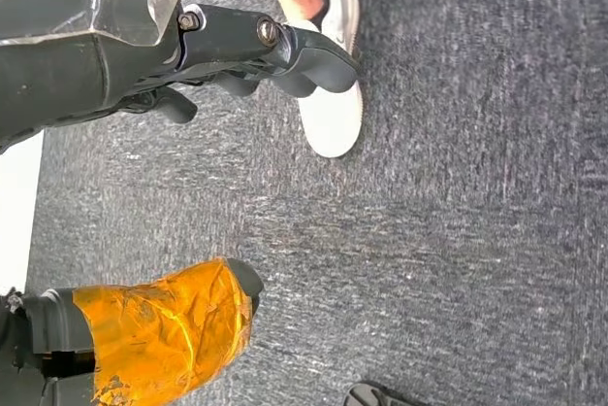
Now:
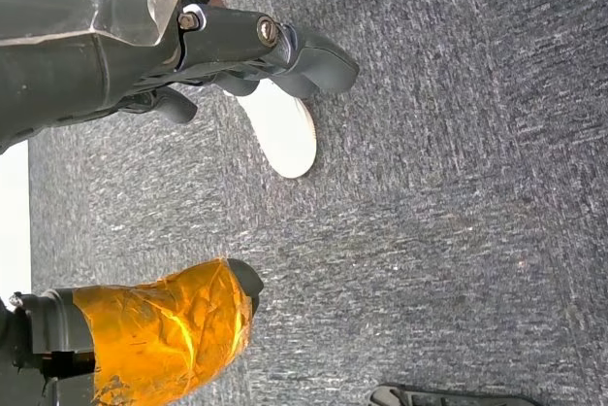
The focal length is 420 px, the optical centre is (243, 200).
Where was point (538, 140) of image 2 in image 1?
[602, 190]
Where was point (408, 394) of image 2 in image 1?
[388, 399]
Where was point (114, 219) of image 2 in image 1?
[131, 147]
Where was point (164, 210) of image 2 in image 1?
[184, 152]
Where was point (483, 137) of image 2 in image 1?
[542, 170]
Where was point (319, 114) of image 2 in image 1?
[371, 96]
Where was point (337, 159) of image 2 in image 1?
[378, 150]
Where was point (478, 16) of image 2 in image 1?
[582, 34]
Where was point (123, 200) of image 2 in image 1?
[144, 130]
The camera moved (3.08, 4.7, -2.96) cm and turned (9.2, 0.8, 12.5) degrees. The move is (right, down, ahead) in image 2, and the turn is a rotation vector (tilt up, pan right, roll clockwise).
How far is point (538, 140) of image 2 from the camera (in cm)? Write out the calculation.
Match in image 1: (602, 190)
Lens distortion: small
Without the rotation = (602, 190) rotated by (-9.2, -0.8, -12.5) degrees = (587, 181)
Parallax in x = 587 - 538 = 49 px
Pixels from centre = 587 - 243 = 344 px
Depth = (focal length · move right - pixels from centre · move ahead) / parallax = (420 · 3.08 - 344 · (-2.96)) / 49 = (1293.6 - (-1018.24)) / 49 = 2311.84 / 49 = 47.2 cm
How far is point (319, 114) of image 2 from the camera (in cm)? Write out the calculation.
Match in image 1: (371, 96)
Lens distortion: small
Without the rotation = (371, 96) rotated by (-9.2, -0.8, -12.5) degrees = (343, 142)
Parallax in y = 142 - 114 = 28 px
Pixels from centre = 142 - 200 = -58 px
Depth = (focal length · move down - pixels from centre · move ahead) / parallax = (420 · 4.7 - (-58) · (-2.96)) / 28 = (1974 - 171.68) / 28 = 1802.32 / 28 = 64.4 cm
